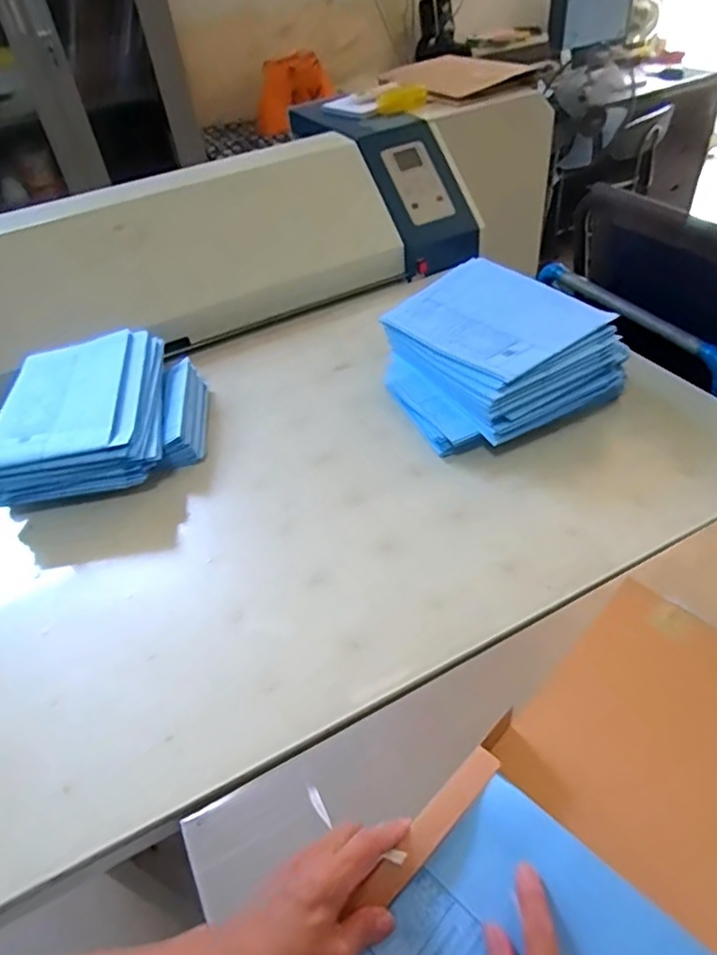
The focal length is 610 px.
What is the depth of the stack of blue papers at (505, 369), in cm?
93.5
